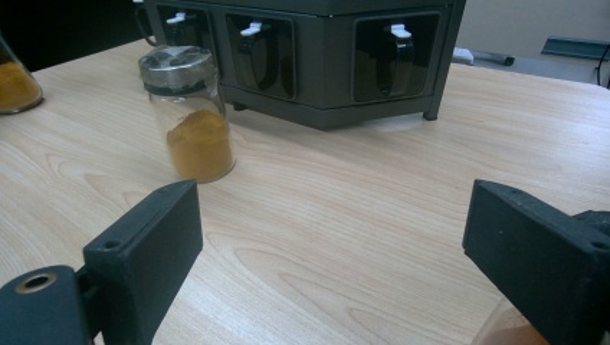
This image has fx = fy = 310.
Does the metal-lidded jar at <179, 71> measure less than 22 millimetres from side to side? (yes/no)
no
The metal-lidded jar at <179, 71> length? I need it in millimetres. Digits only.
116
